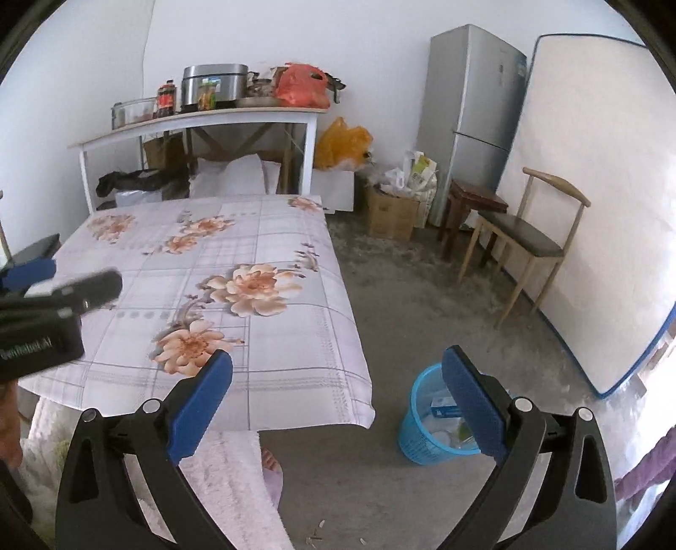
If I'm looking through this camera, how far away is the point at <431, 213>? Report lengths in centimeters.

The depth of the point at <431, 213> is 182 cm.

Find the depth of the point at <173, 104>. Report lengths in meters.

The point at <173, 104> appears at a camera distance of 0.67 m.

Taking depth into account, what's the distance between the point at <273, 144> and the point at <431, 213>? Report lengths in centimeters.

The direct distance between the point at <273, 144> and the point at <431, 213> works out to 133 cm.

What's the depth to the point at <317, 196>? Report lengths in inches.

In this image, the depth of the point at <317, 196> is roughly 28 in.

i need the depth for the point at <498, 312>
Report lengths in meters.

From where the picture was taken, the point at <498, 312> is about 1.12 m away.

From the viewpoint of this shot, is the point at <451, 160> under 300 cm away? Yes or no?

yes

